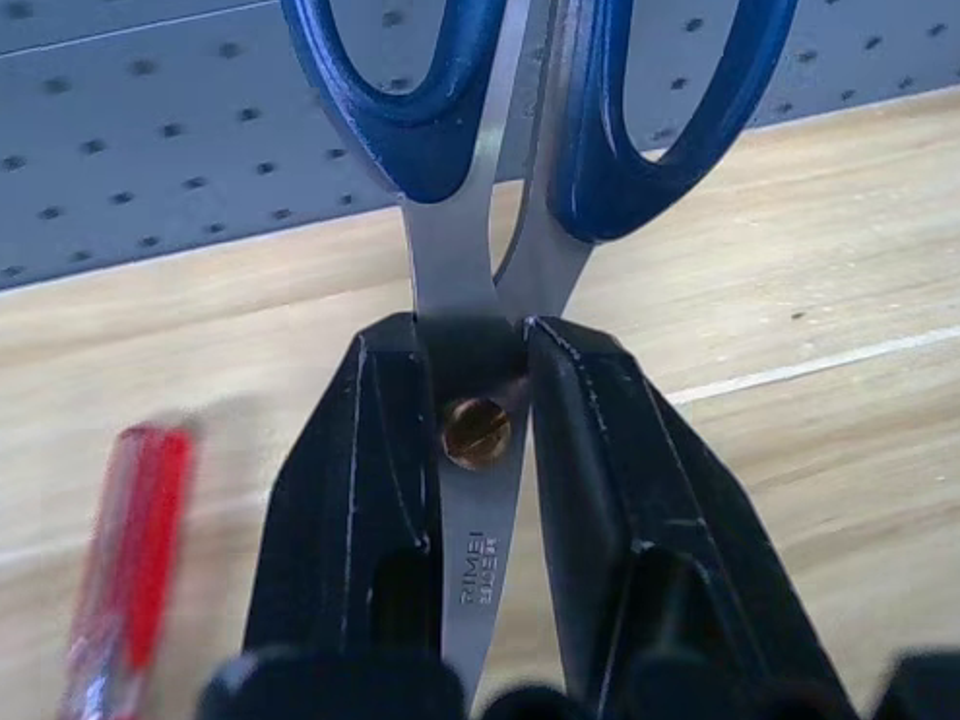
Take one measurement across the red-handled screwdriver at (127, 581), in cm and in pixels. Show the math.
True size ~ 2.4 cm
Endpoints: (85, 573), (170, 590)
Size in the image = sqrt((170 - 85)**2 + (590 - 573)**2) = 87 px
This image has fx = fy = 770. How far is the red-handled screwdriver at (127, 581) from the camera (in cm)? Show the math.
Depth = focal length * true size / size in the image = 770 * 2.4 / 87 = 21.2 cm
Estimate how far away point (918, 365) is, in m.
0.229
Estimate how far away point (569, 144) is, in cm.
10.0
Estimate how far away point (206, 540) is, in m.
0.212
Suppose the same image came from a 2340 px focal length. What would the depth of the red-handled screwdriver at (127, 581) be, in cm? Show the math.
Depth = focal length * true size / size in the image = 2340 * 2.4 / 87 = 64.6 cm
